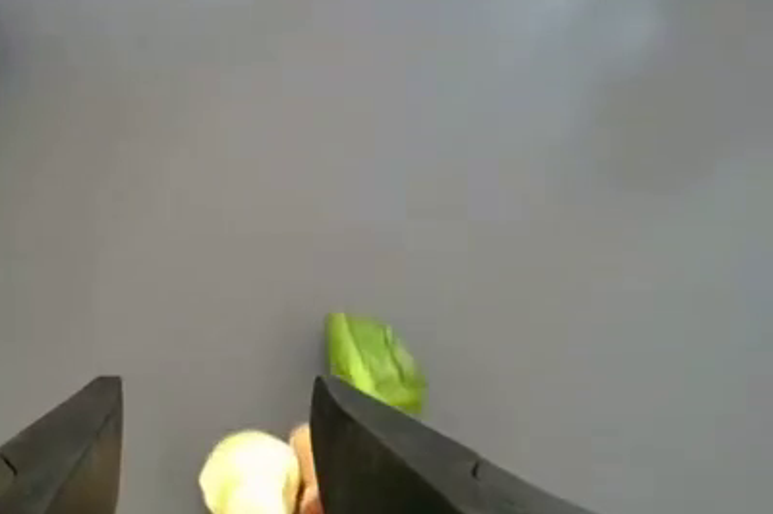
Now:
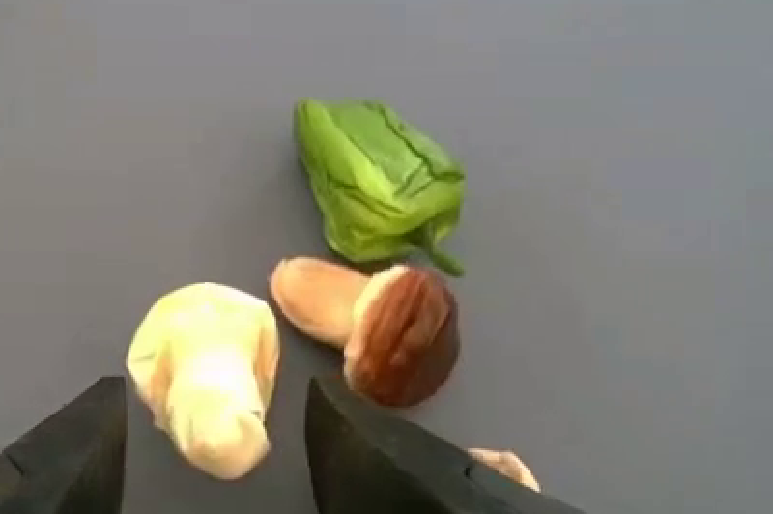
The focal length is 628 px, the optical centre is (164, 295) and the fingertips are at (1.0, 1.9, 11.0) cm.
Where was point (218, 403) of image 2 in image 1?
out of view
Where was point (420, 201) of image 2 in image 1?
[393, 395]
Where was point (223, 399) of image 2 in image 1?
[261, 513]
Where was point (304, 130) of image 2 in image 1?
[325, 333]
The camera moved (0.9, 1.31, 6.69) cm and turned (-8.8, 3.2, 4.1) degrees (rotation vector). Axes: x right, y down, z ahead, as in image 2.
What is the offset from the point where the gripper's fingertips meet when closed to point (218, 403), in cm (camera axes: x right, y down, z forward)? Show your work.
In image 1: out of view, so can't triangulate
Depth ≈ 9.9 cm
Right of the camera = (x - centre x) × depth / focal length = (218 - 164) × 9.9 / 628 = 0.9 cm
Down from the camera = (y - centre y) × depth / focal length = (403 - 295) × 9.9 / 628 = 1.7 cm
Offset = (right, down, depth) - fingertips = (0.9, 1.7, 9.9) - (1.0, 1.9, 11.0) = (-0.1, -0.2, -1.1) cm
Between the fingers? yes
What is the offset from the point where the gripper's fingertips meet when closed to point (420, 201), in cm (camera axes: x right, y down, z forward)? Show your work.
In image 1: (393, 395)
Lens distortion: small
With the camera's turn undone = (393, 395) rotated by (8.8, -3.2, -4.1) degrees = (355, 282)
Shift in y = 282 - 201 = 81 px
Pixels from centre = 282 - 295 = -13 px
Depth = (focal length × move down - pixels from centre × move ahead) / shift = (628 × 1.31 - (-13) × 6.69) / 81 = (822.68 - (-86.97)) / 81 = 909.65 / 81 = 11.2 cm
Right of the camera = (x - centre x) × depth / focal length = (420 - 164) × 11.2 / 628 = 4.6 cm
Down from the camera = (y - centre y) × depth / focal length = (201 - 295) × 11.2 / 628 = -1.7 cm
Offset = (right, down, depth) - fingertips = (4.6, -1.7, 11.2) - (1.0, 1.9, 11.0) = (3.6, -3.6, 0.2) cm
Between the fingers? no
